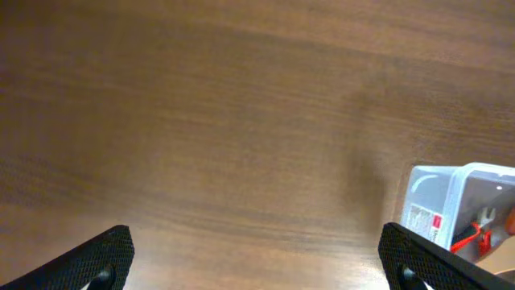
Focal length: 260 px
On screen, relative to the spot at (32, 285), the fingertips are higher.
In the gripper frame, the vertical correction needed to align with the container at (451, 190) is 7.9 cm down.
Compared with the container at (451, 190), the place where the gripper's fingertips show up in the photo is lower.
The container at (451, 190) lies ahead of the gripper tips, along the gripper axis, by 13.8 cm.
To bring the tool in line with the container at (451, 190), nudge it right.
